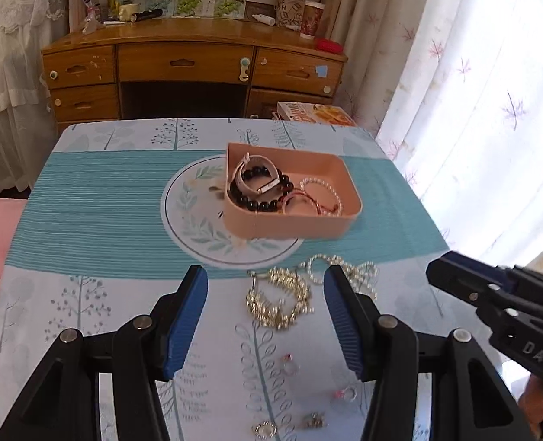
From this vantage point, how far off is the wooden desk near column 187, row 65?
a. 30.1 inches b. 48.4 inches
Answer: a.
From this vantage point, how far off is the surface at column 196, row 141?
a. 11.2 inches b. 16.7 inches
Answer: b.
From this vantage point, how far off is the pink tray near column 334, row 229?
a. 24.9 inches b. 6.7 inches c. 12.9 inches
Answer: c.
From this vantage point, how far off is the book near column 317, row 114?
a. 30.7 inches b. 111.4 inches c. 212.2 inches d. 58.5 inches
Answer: a.
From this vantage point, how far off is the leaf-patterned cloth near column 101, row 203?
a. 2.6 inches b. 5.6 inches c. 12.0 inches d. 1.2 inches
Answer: c.
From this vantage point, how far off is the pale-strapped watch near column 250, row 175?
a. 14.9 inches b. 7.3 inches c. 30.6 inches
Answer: a.
